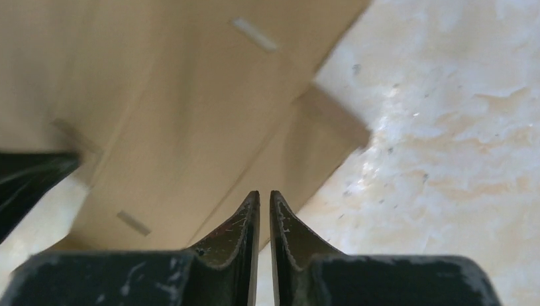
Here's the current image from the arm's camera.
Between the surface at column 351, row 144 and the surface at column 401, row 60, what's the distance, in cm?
5.8 cm

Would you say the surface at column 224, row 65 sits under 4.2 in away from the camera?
No

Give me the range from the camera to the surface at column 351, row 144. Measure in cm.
18.8 cm

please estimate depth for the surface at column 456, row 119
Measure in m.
0.172 m

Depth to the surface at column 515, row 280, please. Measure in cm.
19.9 cm

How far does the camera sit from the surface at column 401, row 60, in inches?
6.6 in

